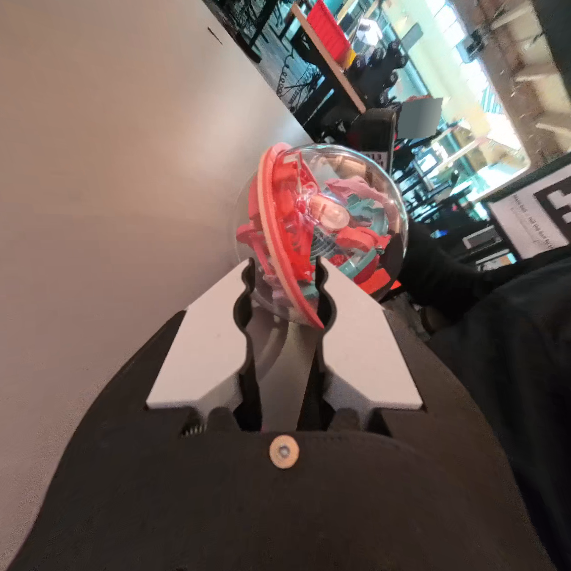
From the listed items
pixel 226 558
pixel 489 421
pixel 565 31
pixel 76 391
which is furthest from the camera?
pixel 565 31

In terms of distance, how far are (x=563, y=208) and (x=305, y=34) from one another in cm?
164.2

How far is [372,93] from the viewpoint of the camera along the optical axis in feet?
4.927

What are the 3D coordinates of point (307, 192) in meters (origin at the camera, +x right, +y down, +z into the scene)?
(0.014, -0.060, 0.155)

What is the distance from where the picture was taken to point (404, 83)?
491.4cm

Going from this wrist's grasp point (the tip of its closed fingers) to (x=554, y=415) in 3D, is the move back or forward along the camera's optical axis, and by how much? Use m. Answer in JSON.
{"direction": "forward", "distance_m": 0.043}

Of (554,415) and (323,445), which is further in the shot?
(554,415)

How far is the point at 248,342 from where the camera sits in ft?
0.262

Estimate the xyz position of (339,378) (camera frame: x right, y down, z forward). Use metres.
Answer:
(0.015, 0.026, 0.068)

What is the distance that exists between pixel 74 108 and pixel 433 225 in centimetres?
284.0

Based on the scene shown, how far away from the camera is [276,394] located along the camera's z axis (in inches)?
8.51

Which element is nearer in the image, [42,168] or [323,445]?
[323,445]

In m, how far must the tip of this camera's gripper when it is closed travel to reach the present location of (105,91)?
0.267

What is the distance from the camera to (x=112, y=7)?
1.011 ft

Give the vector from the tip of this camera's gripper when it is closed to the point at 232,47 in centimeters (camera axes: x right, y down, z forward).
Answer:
(-12.3, -53.4, 40.2)

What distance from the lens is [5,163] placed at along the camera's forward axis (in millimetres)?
154

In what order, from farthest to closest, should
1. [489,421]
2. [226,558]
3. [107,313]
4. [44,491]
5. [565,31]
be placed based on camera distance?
[565,31] → [489,421] → [107,313] → [44,491] → [226,558]

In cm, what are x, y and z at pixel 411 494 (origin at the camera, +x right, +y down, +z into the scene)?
(2.3, 3.8, 4.3)

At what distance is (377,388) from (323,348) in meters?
0.019

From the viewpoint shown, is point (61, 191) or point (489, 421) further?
point (489, 421)

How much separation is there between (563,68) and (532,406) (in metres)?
4.685

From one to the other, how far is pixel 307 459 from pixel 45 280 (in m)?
0.178

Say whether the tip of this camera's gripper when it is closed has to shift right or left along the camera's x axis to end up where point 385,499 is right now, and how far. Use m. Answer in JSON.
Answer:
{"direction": "right", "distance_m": 0.018}

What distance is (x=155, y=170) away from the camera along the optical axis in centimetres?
23.7

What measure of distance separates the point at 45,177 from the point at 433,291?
0.520m

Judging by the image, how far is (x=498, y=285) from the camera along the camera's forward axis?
38.5 centimetres

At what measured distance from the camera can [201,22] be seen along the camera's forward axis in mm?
493
